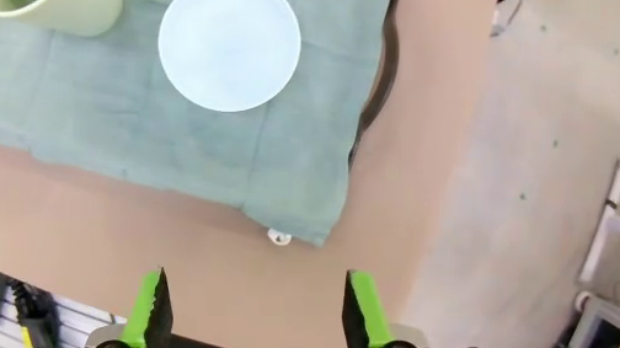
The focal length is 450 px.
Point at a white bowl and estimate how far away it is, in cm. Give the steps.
Position in the image: (228, 32)
Edge pixels: (159, 43), (300, 43)
Apparent span = 300 - 159 = 141 px
True span: about 11.4 cm
Depth = focal length * true span / apparent span = 450 * 11.4 / 141 = 36.4 cm
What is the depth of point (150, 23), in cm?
39.3
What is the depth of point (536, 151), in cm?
133.3
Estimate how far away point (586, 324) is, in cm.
127.4
